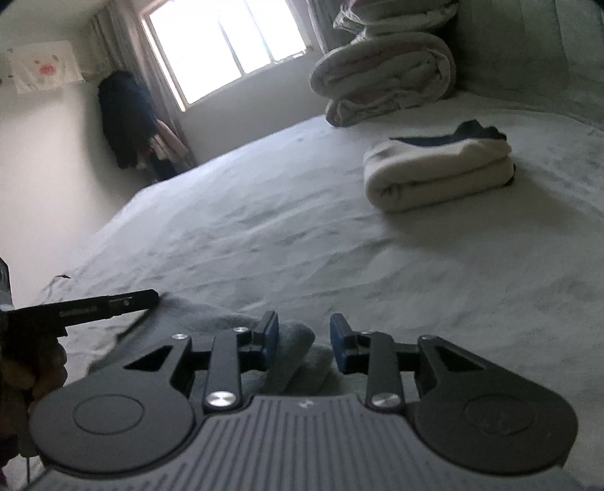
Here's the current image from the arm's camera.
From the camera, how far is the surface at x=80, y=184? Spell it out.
one hundred fifty-three centimetres
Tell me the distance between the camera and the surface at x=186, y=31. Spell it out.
one hundred seventy-seven centimetres
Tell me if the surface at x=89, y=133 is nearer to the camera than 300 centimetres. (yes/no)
yes
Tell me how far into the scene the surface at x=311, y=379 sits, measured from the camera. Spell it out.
fifteen centimetres
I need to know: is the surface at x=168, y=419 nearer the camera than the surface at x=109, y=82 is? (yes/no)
yes
